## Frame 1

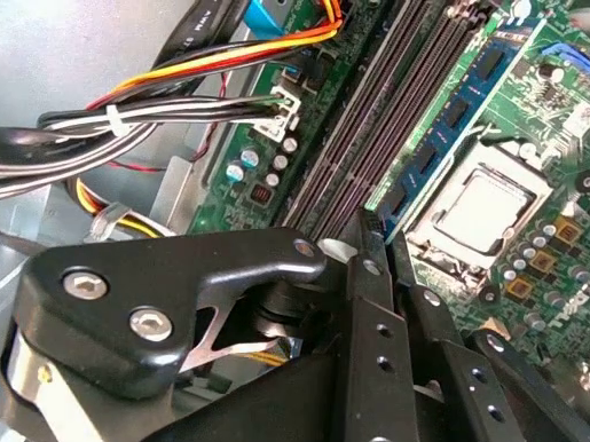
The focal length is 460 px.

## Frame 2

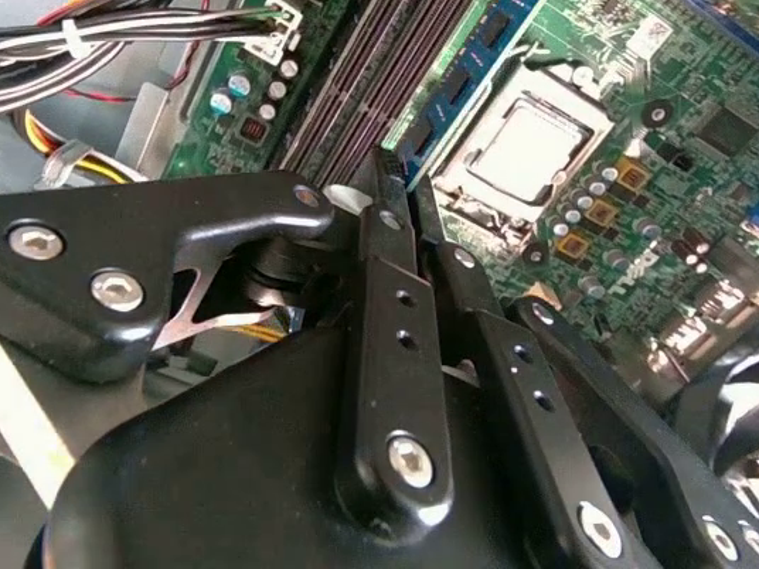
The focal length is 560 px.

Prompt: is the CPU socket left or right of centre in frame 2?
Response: Right

